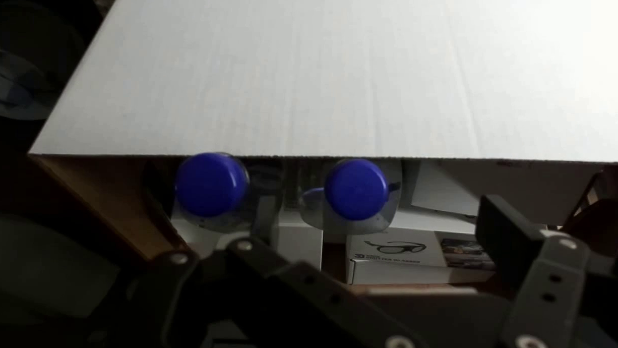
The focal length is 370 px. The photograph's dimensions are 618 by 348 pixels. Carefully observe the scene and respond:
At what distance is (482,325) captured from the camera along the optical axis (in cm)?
8.5

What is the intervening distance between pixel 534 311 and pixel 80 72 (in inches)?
10.16

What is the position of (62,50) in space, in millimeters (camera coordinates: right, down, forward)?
(-971, -487, 1460)

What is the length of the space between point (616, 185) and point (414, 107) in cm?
20.1

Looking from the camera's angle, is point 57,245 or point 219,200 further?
point 57,245

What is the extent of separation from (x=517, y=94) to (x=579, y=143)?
40 mm

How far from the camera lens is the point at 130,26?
0.253 m

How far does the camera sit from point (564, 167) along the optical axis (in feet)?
0.911

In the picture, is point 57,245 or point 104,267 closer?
point 57,245

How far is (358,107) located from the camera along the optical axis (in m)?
0.202

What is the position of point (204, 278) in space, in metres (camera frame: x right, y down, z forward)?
(-0.031, 0.031, 0.110)

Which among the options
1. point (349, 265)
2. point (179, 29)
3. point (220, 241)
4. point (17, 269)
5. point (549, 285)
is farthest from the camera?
point (17, 269)

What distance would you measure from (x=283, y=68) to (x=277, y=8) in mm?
62

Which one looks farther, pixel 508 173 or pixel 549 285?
pixel 508 173

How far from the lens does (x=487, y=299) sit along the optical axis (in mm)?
94

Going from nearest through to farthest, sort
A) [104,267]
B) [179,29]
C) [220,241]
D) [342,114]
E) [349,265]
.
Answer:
1. [342,114]
2. [179,29]
3. [220,241]
4. [349,265]
5. [104,267]

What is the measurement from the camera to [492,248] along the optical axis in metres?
0.148

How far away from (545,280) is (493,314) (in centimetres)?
1.6

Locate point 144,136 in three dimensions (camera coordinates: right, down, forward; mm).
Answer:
(-88, -20, 198)

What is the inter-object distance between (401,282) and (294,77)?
1.086ft

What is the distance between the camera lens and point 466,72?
8.39 inches

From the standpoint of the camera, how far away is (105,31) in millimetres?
251

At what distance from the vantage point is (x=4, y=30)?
1.338m
